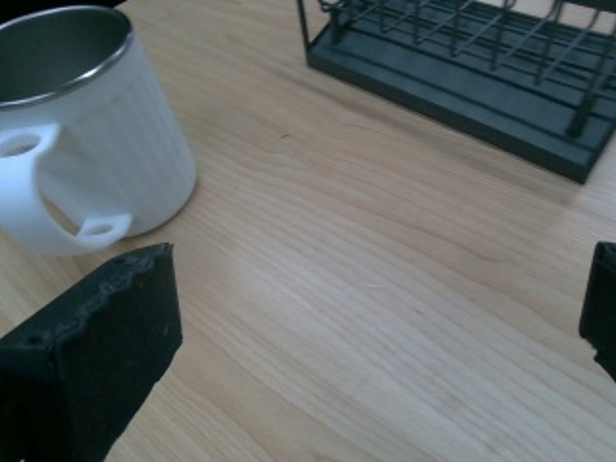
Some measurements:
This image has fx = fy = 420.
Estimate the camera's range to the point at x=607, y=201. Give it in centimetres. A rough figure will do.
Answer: 23 centimetres.
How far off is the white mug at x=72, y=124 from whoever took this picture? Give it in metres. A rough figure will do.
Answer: 0.19 metres.
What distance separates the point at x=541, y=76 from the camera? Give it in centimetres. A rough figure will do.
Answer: 22 centimetres.
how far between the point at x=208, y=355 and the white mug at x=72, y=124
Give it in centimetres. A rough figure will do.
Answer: 12 centimetres.
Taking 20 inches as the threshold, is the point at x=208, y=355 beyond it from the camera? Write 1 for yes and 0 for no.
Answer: 0
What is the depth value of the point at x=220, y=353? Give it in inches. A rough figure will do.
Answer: 8 inches.
